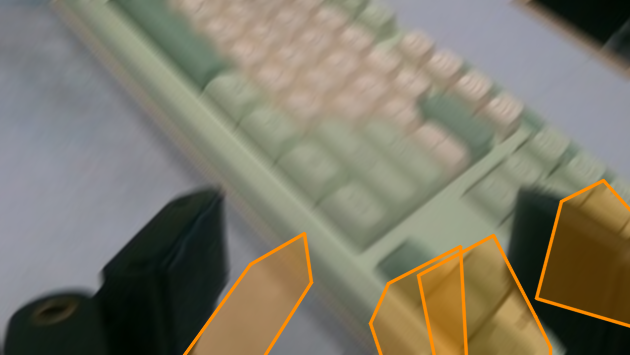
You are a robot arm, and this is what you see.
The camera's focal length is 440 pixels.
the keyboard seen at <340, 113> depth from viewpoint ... 18.8 cm
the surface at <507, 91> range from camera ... 30.5 cm
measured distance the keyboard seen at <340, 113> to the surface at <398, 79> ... 4.0 cm
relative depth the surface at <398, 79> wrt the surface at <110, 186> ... 4.0 cm
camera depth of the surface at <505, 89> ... 30.6 cm
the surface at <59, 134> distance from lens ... 17.9 cm
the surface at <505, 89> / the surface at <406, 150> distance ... 16.6 cm
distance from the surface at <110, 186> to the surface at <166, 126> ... 3.7 cm
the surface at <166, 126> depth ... 19.2 cm
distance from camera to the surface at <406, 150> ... 18.1 cm
